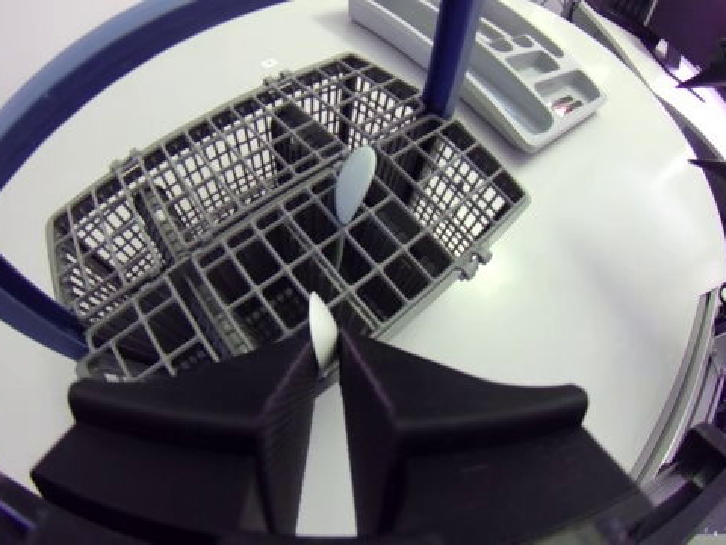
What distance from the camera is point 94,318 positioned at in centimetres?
10.8

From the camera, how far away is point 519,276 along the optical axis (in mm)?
282

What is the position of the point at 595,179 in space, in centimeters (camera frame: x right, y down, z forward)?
(29.6, -10.9, 34.9)

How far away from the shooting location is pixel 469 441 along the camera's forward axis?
41 millimetres

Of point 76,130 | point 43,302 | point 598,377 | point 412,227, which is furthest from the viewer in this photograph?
point 76,130

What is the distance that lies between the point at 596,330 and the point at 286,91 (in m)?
0.33

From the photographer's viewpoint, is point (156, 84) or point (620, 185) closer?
point (156, 84)

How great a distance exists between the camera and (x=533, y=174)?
331 mm

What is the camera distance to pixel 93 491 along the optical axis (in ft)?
0.09

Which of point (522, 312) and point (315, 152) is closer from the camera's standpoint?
point (315, 152)

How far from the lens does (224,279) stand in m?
0.13

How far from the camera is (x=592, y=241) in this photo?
31.0cm

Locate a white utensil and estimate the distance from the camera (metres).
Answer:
(319,321), 0.103 metres

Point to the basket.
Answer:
(147, 227)

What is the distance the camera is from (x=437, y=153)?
0.576 feet

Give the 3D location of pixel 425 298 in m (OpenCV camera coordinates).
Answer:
(0.025, 0.011, 0.134)

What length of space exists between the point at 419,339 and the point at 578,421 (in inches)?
8.23

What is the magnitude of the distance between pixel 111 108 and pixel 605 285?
601 millimetres

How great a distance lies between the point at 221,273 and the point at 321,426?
0.464ft
